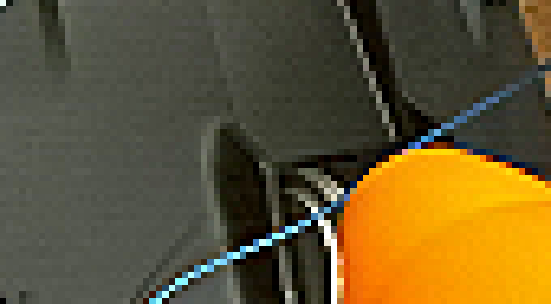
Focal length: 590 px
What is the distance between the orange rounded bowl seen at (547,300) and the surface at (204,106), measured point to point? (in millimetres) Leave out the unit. 368
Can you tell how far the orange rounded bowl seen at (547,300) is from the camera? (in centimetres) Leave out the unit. 12.7
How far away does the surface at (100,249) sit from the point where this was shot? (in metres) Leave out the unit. 0.409
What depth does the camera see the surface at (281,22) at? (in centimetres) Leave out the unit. 58.0
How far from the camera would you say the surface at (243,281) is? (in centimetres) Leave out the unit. 43.2
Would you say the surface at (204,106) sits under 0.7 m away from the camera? Yes
